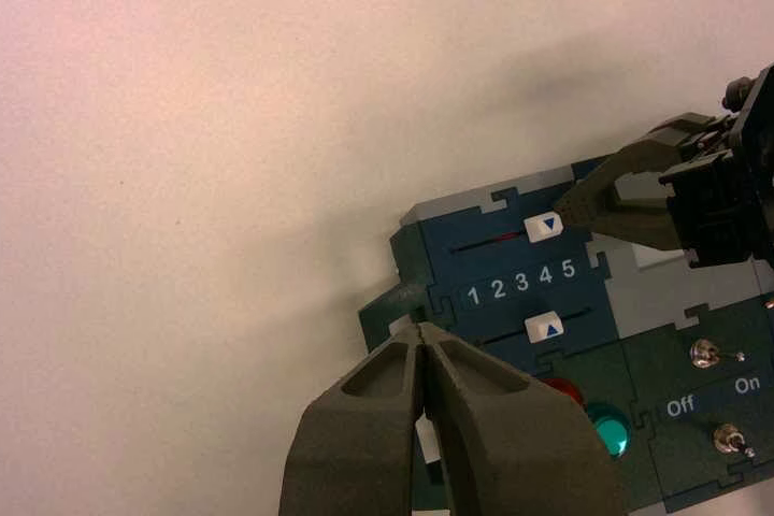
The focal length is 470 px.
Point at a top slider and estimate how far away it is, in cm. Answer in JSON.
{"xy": [544, 226], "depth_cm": 27.0}
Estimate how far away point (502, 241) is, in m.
0.274
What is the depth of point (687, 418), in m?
0.281
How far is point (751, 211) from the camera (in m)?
0.145
